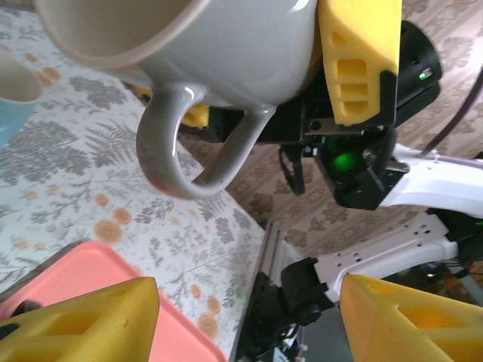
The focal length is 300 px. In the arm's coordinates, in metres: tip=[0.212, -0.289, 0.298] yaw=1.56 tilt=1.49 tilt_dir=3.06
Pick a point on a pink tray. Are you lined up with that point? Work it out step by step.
Pink tray: at (91, 267)
Where the gripper would land if lowered vertically: below the image
Error right in the image ~ -0.003 m
Error up in the image ~ 0.186 m
Image right, in the arm's axes = (cos(yaw), sin(yaw)) = (cos(1.56), sin(1.56)) = (0.011, 1.000)
Image up, in the arm's axes = (-sin(yaw), cos(yaw)) = (-1.000, 0.011)
Move = error right * image right + error up * image up = -0.003 * (0.011, 1.000) + 0.186 * (-1.000, 0.011) = (-0.186, -0.001) m
Goal = tip + move = (0.212, -0.289) + (-0.186, -0.001) = (0.026, -0.290) m
Length of the move = sqrt((-0.186)**2 + (-0.001)**2) = 0.186 m
Lined up (within 0.02 m)? 0.186 >= 0.02, so no
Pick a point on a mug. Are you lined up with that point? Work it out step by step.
Mug: at (247, 54)
Where the gripper would land if lowered vertically: below the image
Error right in the image ~ -0.044 m
Error up in the image ~ 0.029 m
Image right, in the arm's axes = (cos(yaw), sin(yaw)) = (cos(1.56), sin(1.56)) = (0.011, 1.000)
Image up, in the arm's axes = (-sin(yaw), cos(yaw)) = (-1.000, 0.011)
Move = error right * image right + error up * image up = -0.044 * (0.011, 1.000) + 0.029 * (-1.000, 0.011) = (-0.029, -0.044) m
Goal = tip + move = (0.212, -0.289) + (-0.029, -0.044) = (0.183, -0.333) m
Length of the move = sqrt((-0.029)**2 + (-0.044)**2) = 0.053 m
Lined up (within 0.02 m)? 0.053 >= 0.02, so no
